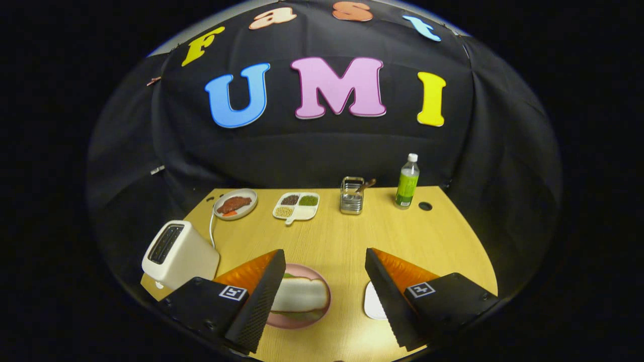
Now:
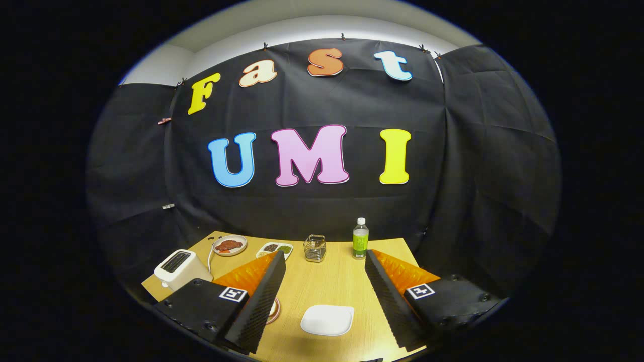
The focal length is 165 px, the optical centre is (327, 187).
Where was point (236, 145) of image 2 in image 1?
[242, 78]
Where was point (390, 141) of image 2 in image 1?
[427, 83]
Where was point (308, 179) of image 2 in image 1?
[337, 110]
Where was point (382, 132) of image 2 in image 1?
[419, 74]
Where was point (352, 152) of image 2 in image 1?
[389, 86]
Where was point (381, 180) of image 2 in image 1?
[419, 119]
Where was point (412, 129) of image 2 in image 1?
[447, 78]
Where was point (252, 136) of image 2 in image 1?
[265, 66]
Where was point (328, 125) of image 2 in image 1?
[362, 57]
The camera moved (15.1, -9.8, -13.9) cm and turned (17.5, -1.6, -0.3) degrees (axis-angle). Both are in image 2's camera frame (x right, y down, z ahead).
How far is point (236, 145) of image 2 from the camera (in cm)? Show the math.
Same point in image 1: (242, 78)
Lens distortion: too large to triangulate
Depth by eye: about 77.0 cm
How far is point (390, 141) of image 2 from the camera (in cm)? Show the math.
Same point in image 1: (427, 83)
Lens distortion: too large to triangulate
Depth by eye: about 74.7 cm
